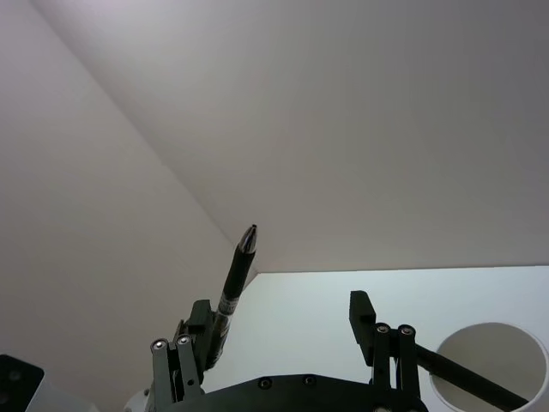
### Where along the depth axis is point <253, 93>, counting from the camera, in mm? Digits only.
596

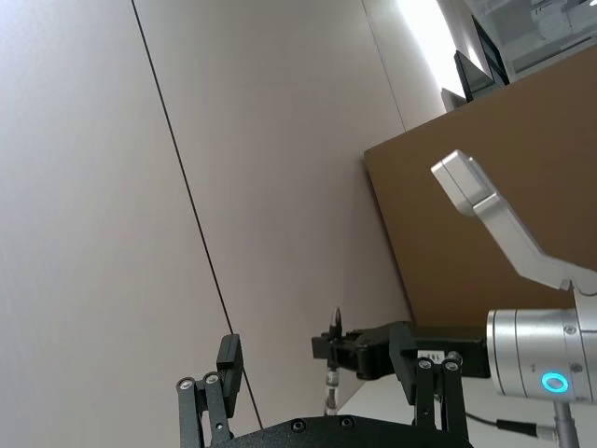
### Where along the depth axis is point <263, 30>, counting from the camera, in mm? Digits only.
810

